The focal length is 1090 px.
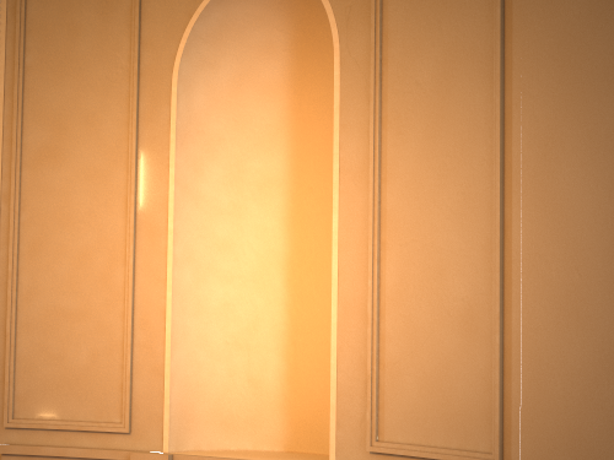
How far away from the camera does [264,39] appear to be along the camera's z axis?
17.9 feet

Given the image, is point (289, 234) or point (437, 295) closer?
point (437, 295)

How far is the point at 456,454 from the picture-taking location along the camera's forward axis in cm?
407

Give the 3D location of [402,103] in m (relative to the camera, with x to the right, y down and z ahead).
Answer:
(0.38, -0.51, 4.48)

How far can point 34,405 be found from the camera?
5342 millimetres

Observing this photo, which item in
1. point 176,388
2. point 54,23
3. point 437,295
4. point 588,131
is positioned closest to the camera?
point 588,131

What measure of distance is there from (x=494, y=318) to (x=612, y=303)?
1.87ft

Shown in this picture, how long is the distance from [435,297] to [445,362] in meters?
0.26

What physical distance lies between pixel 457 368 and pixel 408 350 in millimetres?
271

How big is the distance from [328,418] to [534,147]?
186cm

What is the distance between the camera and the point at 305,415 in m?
5.24

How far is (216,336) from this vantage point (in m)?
5.31

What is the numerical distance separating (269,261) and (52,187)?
45.8 inches

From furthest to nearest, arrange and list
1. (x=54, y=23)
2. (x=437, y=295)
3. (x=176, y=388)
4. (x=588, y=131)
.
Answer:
(x=54, y=23) > (x=176, y=388) > (x=437, y=295) > (x=588, y=131)

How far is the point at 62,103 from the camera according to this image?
5.49 metres

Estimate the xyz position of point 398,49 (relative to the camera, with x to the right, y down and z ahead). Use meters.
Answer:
(0.37, -0.73, 4.52)

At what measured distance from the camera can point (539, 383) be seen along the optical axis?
376 cm

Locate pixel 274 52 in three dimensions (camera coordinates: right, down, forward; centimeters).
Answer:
(-16, -88, 546)

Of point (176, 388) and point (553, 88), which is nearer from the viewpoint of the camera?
point (553, 88)

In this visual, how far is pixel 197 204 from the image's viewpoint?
5323mm

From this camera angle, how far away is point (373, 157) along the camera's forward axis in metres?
4.54

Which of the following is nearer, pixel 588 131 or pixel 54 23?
pixel 588 131

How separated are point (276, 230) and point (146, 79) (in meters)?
0.98
